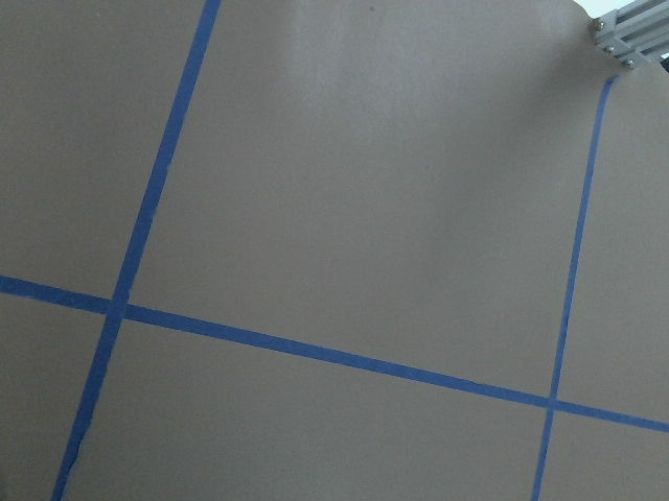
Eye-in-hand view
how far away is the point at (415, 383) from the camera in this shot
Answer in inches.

16.0

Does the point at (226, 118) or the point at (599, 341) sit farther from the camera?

point at (599, 341)

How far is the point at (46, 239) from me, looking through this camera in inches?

11.8

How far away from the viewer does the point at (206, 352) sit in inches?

13.3

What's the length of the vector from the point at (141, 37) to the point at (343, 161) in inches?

6.5

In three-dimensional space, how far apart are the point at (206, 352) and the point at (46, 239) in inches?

4.9

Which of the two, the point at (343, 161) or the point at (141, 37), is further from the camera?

point at (343, 161)

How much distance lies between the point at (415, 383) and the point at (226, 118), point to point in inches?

10.2

